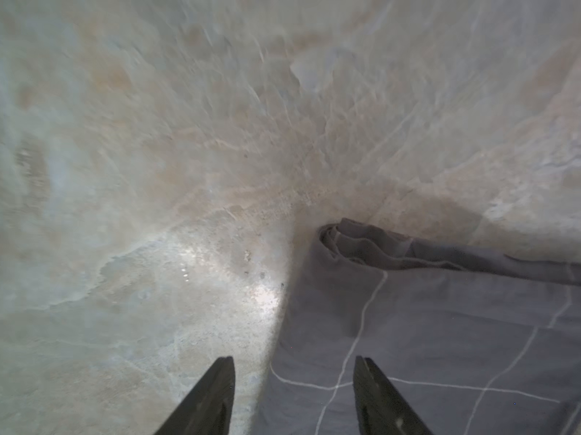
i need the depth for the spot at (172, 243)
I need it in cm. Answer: 11.6 centimeters
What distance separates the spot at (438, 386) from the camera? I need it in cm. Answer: 13.0 centimeters
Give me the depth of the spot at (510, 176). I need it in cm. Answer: 10.7 centimeters
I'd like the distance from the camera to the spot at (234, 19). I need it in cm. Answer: 9.1 centimeters
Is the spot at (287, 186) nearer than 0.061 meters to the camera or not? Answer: no
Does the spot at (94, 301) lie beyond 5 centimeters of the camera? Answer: yes
